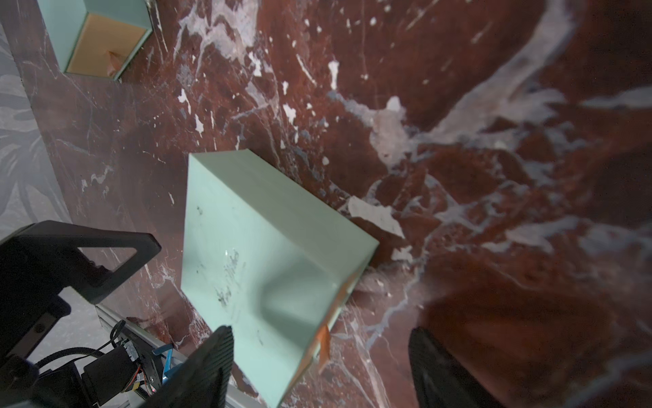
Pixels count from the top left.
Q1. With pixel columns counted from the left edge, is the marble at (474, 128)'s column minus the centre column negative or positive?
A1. positive

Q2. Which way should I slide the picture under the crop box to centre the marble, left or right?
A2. left

